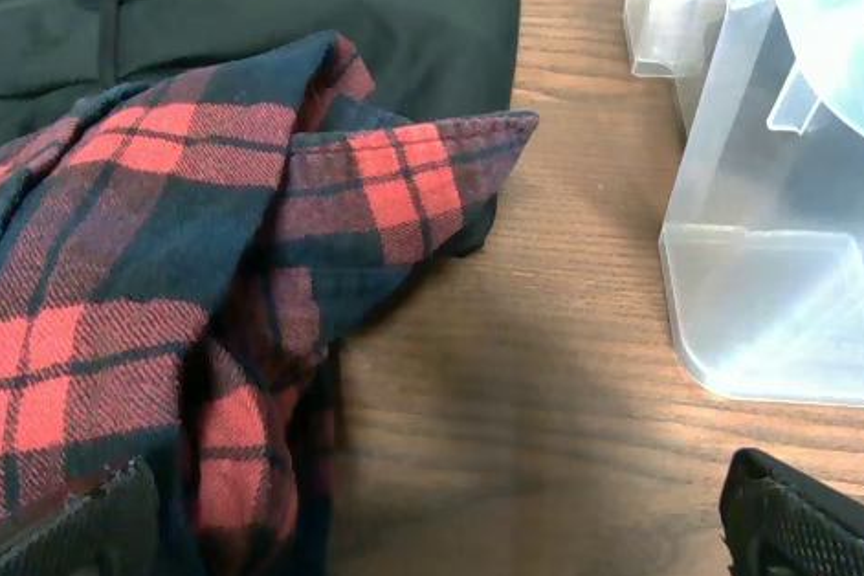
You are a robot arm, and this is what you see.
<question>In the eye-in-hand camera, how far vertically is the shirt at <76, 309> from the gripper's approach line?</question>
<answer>Up by 1.4 cm</answer>
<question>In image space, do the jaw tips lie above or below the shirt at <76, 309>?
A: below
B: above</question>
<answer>A: below</answer>
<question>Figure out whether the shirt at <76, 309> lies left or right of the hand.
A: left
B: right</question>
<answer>A: left</answer>
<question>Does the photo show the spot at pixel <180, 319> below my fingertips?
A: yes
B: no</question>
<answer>B: no</answer>
